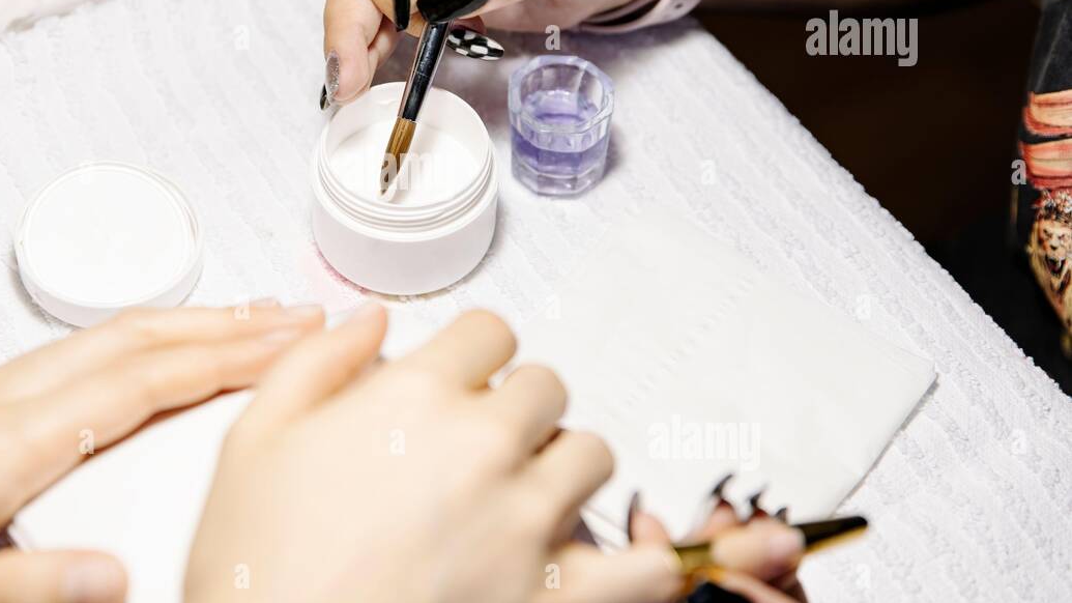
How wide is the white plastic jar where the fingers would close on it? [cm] 5.3 centimetres
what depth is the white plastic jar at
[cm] 55.6 centimetres
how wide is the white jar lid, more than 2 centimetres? Yes
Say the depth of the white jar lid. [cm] 55.0 centimetres
